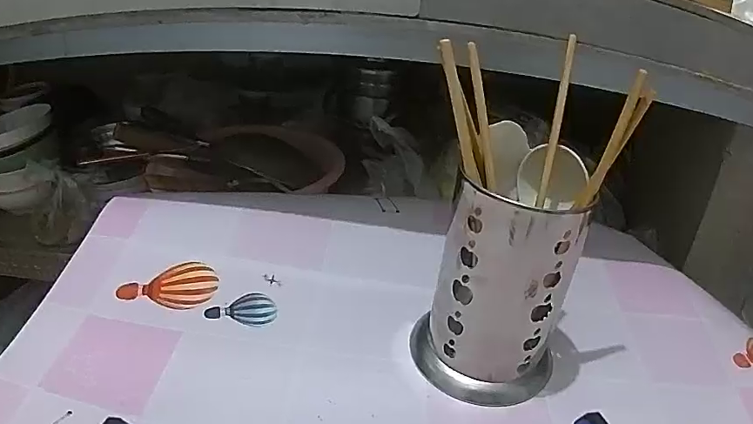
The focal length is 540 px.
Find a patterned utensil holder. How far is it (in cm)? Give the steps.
Pixel: (479, 344)
Opposite edges: (437, 282), (559, 314)
Size in the image = √((559 - 437)² + (314 - 282)²) = 126 px
Real size ≈ 9.2 cm
Distance from the camera = focal length × real size / size in the image = 540 × 9.2 / 126 = 39.4 cm
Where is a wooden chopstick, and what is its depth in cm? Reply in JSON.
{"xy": [445, 45], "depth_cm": 30.5}
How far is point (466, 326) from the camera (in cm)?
37.4
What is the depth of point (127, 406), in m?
0.364
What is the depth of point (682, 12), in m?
0.376
